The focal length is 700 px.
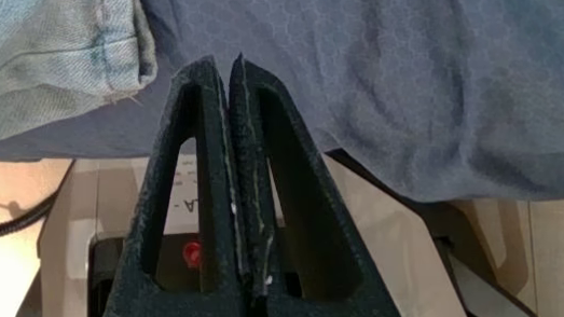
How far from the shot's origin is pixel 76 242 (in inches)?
30.46

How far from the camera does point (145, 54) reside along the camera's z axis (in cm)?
30.3

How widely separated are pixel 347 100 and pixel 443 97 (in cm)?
3.8

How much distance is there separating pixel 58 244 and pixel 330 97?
57.5cm

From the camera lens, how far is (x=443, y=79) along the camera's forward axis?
0.290m

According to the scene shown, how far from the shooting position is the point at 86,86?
0.976 feet

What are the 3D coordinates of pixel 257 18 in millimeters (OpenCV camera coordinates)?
(-12, -59, 292)

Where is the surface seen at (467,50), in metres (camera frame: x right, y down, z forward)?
(0.068, -0.041, 0.272)

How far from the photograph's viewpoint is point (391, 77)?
29.6cm

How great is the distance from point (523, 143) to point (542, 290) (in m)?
0.611

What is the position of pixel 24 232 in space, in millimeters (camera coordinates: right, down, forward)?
(-421, 121, 1086)

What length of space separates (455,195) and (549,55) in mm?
132

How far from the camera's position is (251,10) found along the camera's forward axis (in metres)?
0.290

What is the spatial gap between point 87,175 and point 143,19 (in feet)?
1.667

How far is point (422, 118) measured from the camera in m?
0.306

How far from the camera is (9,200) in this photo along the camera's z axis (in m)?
1.085

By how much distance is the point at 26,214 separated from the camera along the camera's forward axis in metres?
1.072
